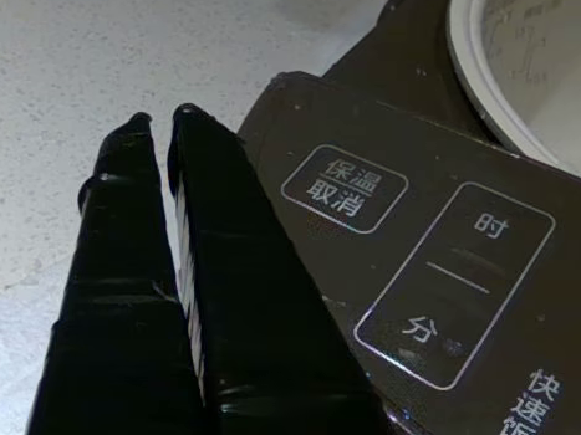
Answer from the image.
When you look at this photo, can you tell me which of the two, the surface at (391, 152) or the surface at (488, 398), is positioned farther away from the camera that took it?
the surface at (391, 152)
Length of the straight line joining the surface at (255, 54) and the surface at (488, 398)? Report lengths in inches. Round it.
approximately 17 in
camera to the surface at (59, 5) distance pls
Report lengths in inches. Round it.
approximately 23 in
what is distance of the surface at (255, 54) to the camera
Report lengths in inches. Round it.
approximately 22 in
Can you tell how far the surface at (478, 102) is from the camera? Report lengths in inches. Round it.
approximately 10 in
what is distance of the surface at (95, 81) to the camera
Report lengths in inches. Round it.
approximately 20 in
